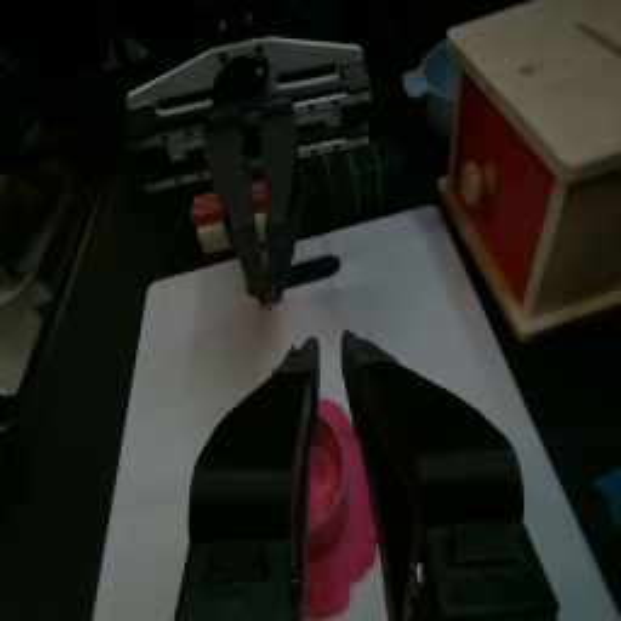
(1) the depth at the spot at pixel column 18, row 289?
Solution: 83.8 cm
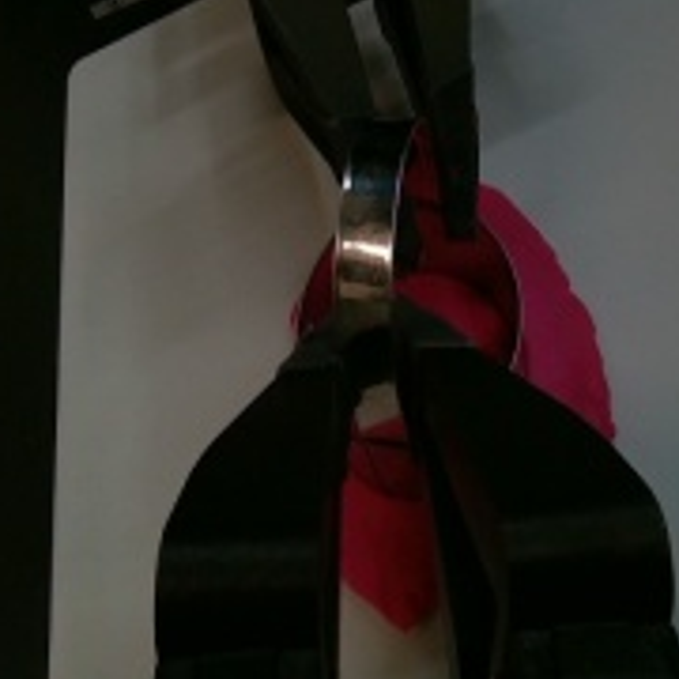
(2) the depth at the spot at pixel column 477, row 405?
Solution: 10.1 cm
